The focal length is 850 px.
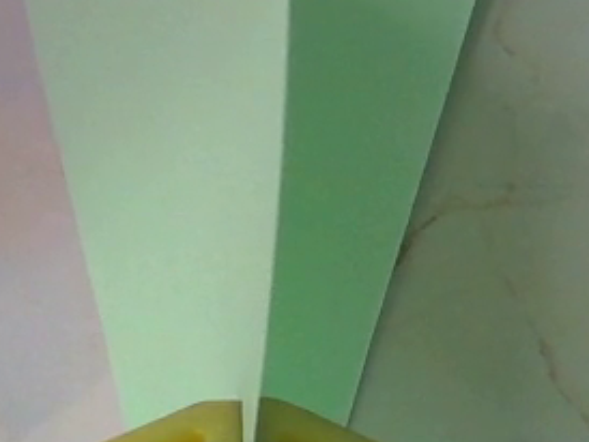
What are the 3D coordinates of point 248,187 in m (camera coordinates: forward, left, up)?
(0.115, 0.006, 0.005)

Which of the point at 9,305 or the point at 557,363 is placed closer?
the point at 557,363

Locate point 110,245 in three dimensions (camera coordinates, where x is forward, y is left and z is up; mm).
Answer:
(153, 34, -4)

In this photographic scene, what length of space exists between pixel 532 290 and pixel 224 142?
0.045 meters

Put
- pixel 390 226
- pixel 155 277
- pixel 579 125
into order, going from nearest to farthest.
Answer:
1. pixel 579 125
2. pixel 390 226
3. pixel 155 277

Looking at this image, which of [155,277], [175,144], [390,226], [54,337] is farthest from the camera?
[54,337]

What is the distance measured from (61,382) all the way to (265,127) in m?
0.125

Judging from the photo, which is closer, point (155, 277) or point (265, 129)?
point (265, 129)

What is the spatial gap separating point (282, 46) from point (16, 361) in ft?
0.518

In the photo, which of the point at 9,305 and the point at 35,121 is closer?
the point at 35,121

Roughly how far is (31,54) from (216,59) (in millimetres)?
56

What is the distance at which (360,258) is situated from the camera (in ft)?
0.342

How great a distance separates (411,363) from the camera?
0.111 m

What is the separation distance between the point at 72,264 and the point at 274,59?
9.0 cm

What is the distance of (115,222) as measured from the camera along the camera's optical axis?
0.484 ft

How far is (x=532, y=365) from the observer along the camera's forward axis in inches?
3.82

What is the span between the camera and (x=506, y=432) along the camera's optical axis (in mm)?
105

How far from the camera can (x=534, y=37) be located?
7.9 cm

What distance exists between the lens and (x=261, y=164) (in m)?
0.111

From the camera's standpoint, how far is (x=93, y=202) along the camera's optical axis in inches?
5.93

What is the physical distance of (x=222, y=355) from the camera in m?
0.141

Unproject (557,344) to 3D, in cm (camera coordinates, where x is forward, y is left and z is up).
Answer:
(9.3, -2.8, -1.3)

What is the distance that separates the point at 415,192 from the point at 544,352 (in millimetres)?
22
